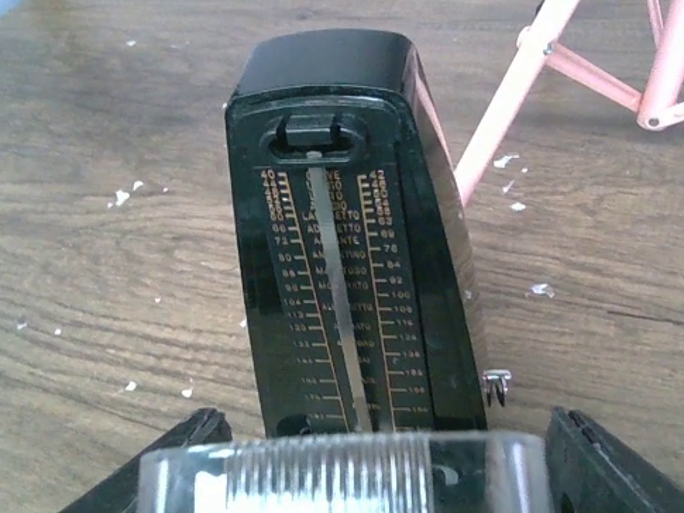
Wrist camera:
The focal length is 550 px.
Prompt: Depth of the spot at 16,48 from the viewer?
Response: 0.610m

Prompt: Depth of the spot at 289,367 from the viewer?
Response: 0.166m

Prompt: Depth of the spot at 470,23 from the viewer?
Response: 0.512m

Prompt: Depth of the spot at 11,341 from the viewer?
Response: 0.340m

